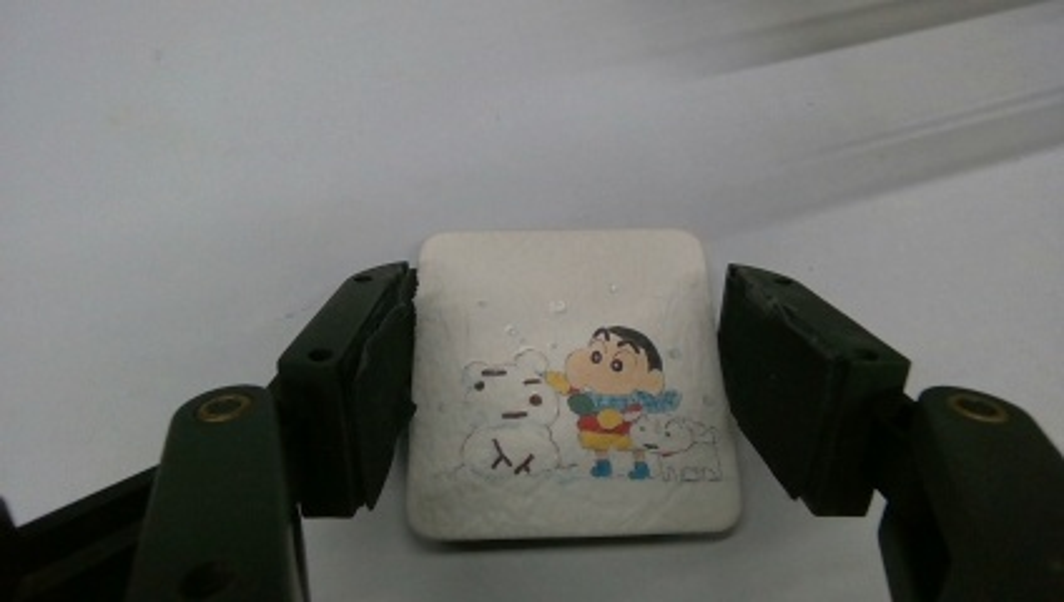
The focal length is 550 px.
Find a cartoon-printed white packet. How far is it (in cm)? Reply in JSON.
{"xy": [570, 430], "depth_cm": 8.5}
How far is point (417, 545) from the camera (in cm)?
9.2
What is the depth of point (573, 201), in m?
0.120
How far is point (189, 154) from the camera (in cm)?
12.2
